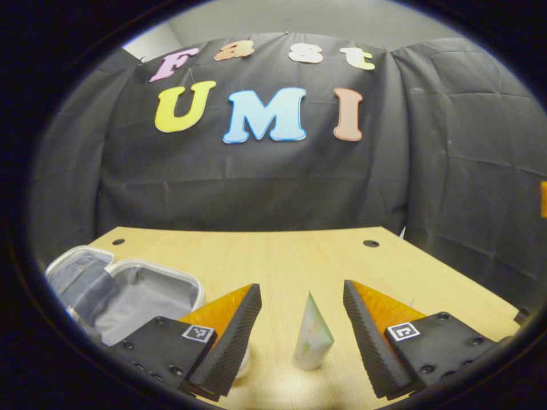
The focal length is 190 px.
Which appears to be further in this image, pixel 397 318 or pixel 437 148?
pixel 437 148

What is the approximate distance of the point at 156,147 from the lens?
2.484 feet

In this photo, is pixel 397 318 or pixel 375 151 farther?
pixel 375 151

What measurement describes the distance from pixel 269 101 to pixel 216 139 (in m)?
0.319

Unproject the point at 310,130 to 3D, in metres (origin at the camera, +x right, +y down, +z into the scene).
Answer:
(0.154, -0.378, 0.733)

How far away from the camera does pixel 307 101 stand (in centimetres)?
69.7

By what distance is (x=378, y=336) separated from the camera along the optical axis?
0.052m

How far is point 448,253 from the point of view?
55.9 centimetres

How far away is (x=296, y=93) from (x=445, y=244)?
3.629ft

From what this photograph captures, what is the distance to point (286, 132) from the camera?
2.468 feet

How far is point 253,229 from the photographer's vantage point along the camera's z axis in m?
0.869

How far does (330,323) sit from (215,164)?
787mm

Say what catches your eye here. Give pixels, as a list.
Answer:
- small suitcase (125, 290)
- wooden table (290, 256)

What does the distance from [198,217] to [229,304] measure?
0.834 m

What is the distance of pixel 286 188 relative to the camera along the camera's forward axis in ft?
2.648

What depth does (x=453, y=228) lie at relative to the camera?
54.2cm

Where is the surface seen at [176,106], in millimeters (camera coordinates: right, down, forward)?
(-528, -576, 718)
